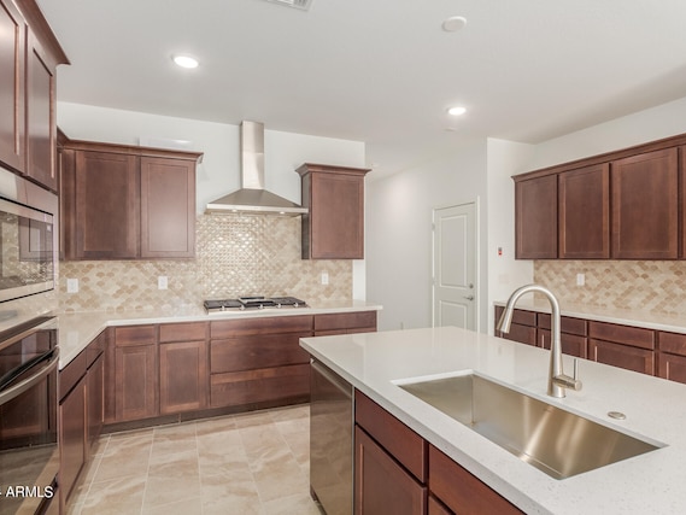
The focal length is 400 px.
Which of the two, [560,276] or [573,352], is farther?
[560,276]

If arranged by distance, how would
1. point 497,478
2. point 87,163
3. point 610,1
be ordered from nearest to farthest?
point 497,478 → point 610,1 → point 87,163

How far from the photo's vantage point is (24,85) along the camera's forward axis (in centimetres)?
170

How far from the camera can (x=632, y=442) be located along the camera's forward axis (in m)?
1.09

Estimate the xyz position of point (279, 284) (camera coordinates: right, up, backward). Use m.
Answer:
(-0.66, -0.28, -4.21)

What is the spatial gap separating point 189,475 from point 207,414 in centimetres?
92

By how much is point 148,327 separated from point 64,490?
140cm

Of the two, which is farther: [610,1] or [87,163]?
[87,163]

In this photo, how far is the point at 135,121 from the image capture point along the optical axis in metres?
3.74

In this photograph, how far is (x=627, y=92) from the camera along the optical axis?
10.4 ft

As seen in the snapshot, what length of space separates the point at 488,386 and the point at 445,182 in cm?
391

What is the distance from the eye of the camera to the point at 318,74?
9.65 ft

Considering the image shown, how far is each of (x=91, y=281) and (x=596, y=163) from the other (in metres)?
4.67

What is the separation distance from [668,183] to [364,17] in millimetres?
2716

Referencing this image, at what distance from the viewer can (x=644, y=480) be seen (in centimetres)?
86

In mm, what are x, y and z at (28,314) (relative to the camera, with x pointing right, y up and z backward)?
(-1126, -203, -1476)

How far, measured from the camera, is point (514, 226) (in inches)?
180

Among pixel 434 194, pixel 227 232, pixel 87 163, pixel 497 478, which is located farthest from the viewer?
pixel 434 194

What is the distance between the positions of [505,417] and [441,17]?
208cm

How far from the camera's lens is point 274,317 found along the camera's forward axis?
358 centimetres

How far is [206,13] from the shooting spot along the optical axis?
2.24m

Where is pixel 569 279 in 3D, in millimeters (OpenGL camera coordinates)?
(2448, -234, -4274)

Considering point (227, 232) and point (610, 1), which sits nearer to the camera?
point (610, 1)
